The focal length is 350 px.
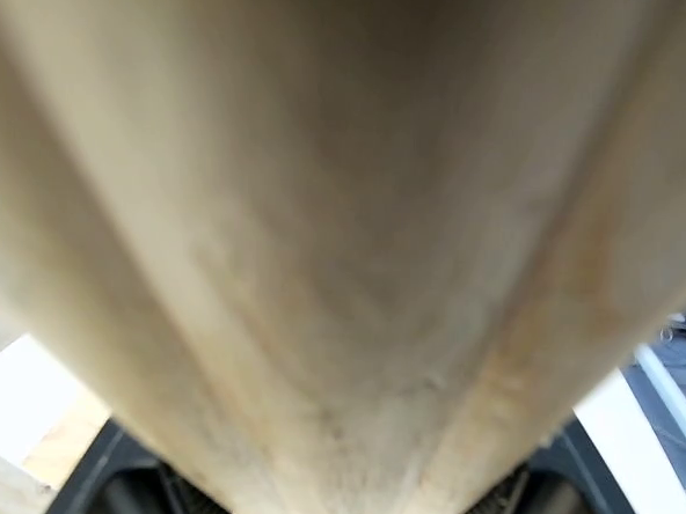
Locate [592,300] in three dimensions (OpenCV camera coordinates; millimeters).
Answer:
(44, 8, 60)

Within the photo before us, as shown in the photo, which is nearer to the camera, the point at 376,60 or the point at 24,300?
the point at 376,60

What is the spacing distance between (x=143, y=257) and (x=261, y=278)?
0.020 m

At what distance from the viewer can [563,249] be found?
0.059 m

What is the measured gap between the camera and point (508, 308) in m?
0.059

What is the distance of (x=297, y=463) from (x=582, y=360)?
0.194 ft

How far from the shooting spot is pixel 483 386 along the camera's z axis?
0.064m

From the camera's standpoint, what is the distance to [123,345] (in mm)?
62

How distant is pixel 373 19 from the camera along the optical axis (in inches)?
1.63

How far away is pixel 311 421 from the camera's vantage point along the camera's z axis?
63mm

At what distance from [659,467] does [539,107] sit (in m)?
0.296

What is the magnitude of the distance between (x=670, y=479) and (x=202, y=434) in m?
0.293

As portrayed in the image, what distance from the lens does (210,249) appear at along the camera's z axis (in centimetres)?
5.5

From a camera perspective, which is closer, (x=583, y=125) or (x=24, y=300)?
(x=583, y=125)

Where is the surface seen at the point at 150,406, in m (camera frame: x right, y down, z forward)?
(-0.034, 0.026, 0.062)

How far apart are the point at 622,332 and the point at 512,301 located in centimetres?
2.1

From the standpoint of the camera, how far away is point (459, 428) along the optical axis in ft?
0.202

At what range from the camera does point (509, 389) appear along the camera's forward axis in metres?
0.064

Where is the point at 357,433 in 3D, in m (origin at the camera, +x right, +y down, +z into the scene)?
(0.002, 0.030, 0.059)

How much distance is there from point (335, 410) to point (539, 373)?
3.8 centimetres

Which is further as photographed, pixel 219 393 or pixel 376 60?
pixel 219 393
